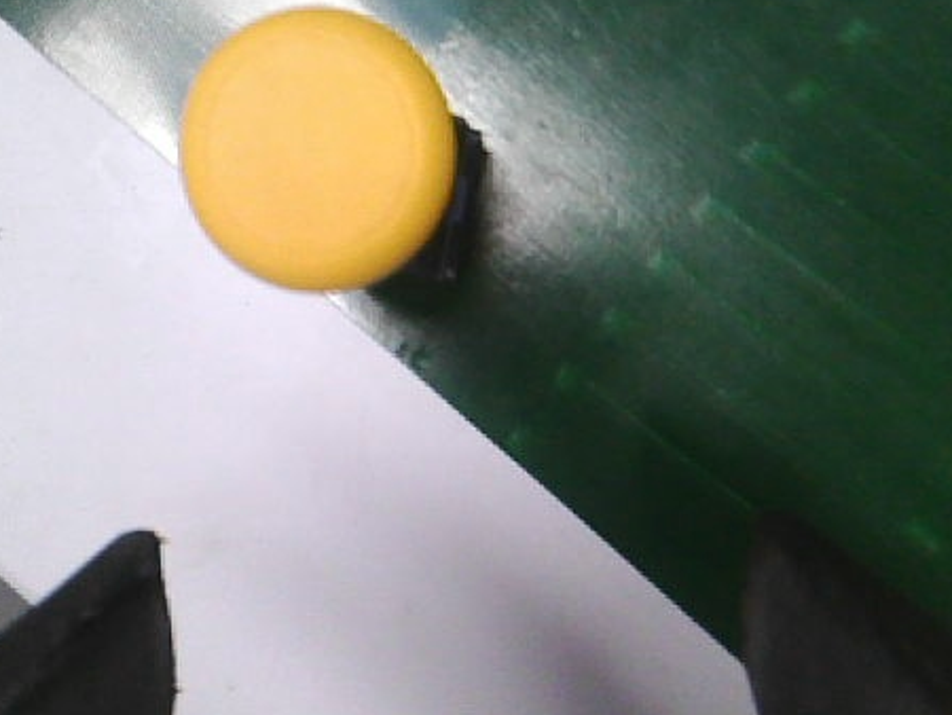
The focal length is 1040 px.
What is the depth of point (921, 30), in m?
0.205
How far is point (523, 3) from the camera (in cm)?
21.3
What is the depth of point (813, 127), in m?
0.208
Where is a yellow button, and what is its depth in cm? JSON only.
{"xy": [320, 144], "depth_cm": 11.7}
